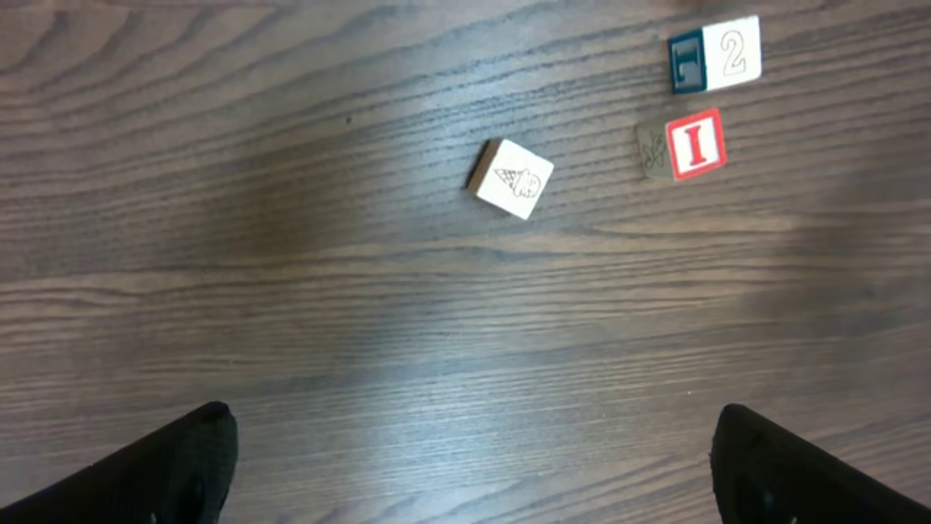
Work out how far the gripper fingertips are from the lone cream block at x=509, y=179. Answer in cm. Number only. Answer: 15.5
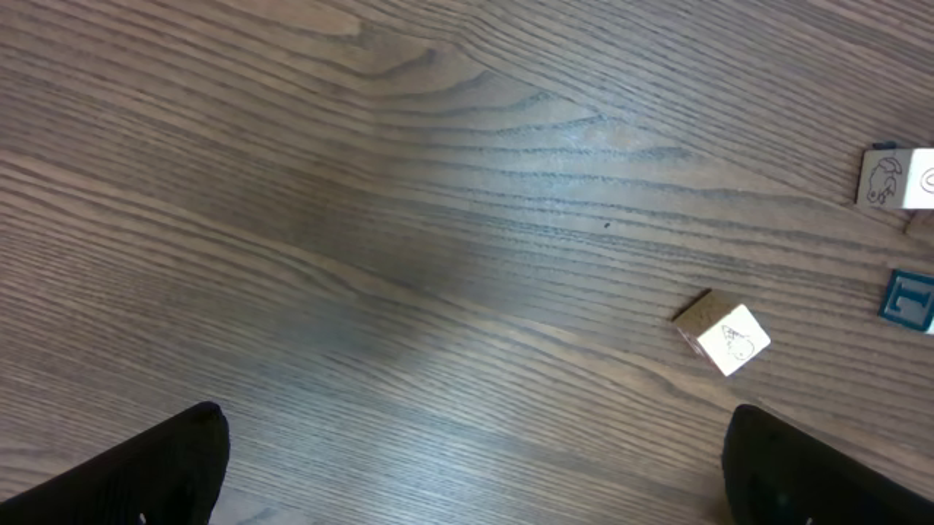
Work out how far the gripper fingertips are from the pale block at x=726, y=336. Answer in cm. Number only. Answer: 20.6
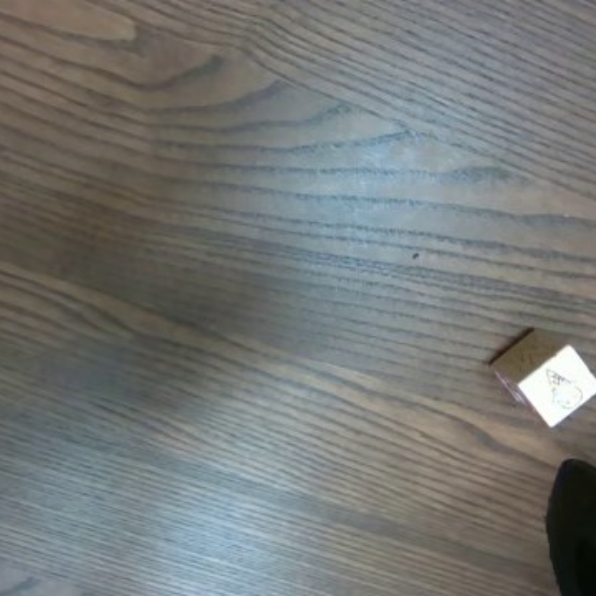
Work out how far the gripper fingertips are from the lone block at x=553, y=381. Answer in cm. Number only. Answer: 20.7
